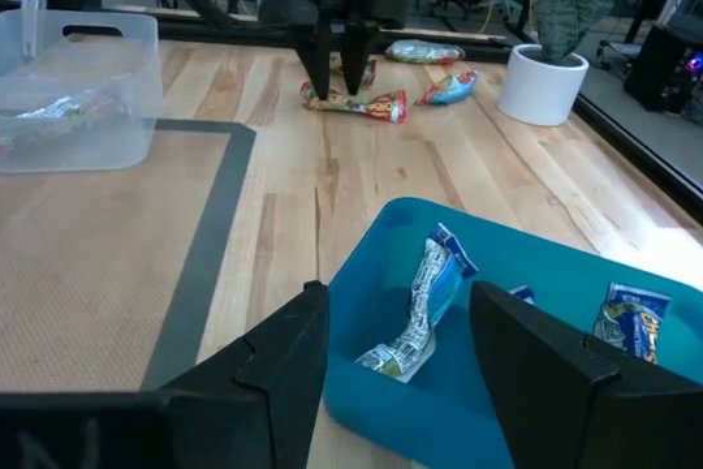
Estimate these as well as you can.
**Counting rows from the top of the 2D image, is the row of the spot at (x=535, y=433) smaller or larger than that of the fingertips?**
Larger.

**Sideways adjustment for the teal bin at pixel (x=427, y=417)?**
14 millimetres to the right.

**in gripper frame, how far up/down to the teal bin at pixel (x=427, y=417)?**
77 millimetres down.

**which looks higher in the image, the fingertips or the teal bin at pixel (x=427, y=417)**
The fingertips.

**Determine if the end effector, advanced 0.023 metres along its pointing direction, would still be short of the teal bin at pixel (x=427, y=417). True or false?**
True.

